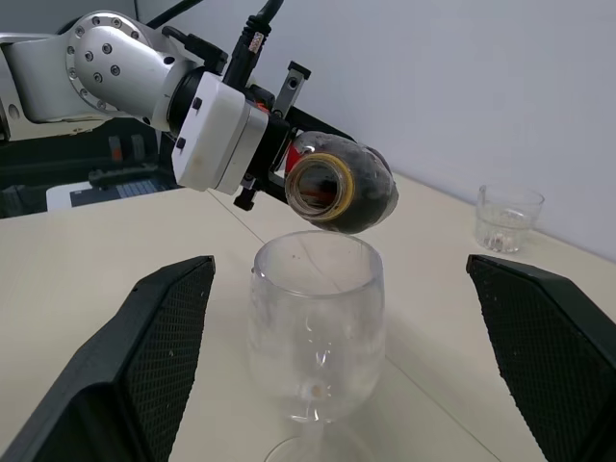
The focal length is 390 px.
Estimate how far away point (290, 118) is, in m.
0.23
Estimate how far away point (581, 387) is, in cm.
6.2
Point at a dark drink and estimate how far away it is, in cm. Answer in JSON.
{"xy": [371, 197], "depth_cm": 17.8}
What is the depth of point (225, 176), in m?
0.20
